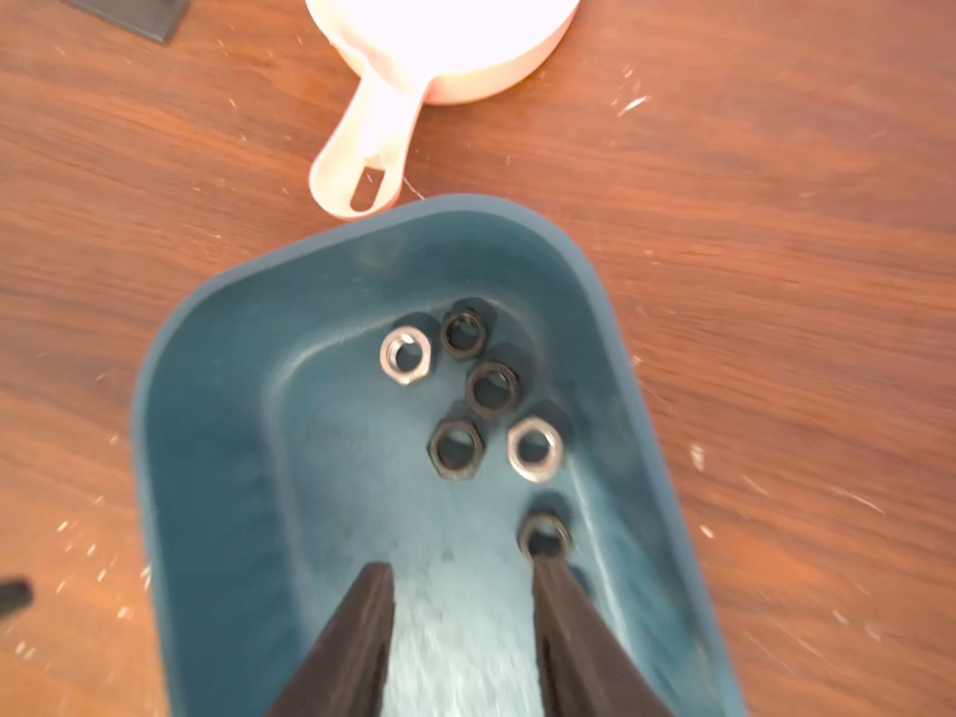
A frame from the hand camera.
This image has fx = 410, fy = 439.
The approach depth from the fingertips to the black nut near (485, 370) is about 10 cm.
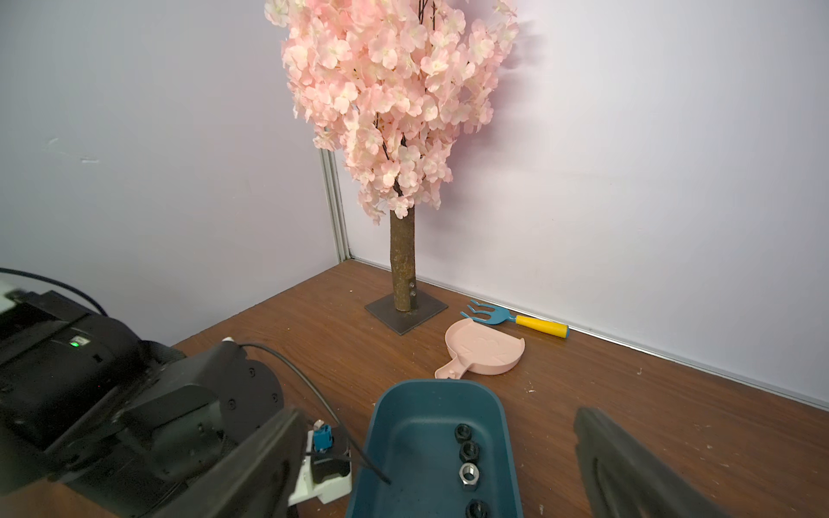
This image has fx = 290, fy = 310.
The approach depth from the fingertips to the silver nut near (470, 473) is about 15 cm.
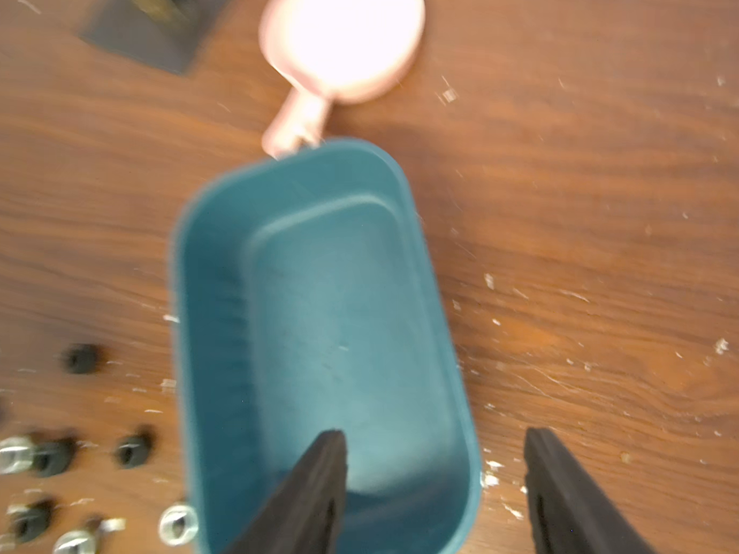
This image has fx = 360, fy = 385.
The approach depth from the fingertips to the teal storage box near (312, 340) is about 17 cm.
